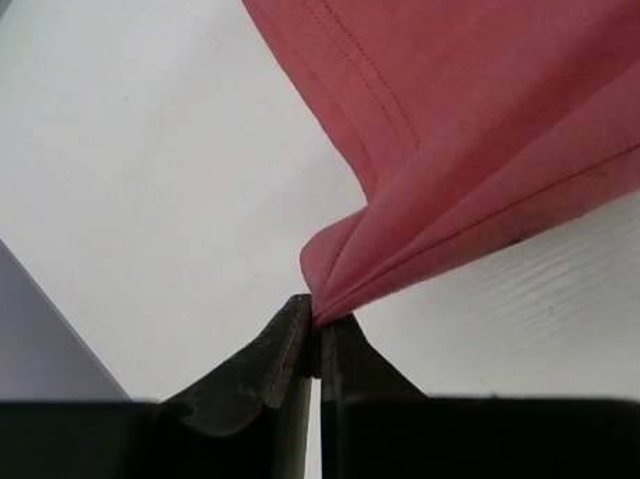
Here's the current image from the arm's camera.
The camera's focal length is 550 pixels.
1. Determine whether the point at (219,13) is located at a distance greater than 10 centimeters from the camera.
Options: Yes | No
Yes
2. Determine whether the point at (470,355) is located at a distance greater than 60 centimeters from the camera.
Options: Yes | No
No
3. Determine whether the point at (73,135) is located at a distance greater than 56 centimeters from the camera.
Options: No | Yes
No
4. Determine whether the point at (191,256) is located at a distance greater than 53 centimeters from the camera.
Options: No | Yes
No
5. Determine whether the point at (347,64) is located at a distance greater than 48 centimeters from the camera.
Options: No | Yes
No
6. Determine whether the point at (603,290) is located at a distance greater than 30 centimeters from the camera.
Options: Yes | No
No
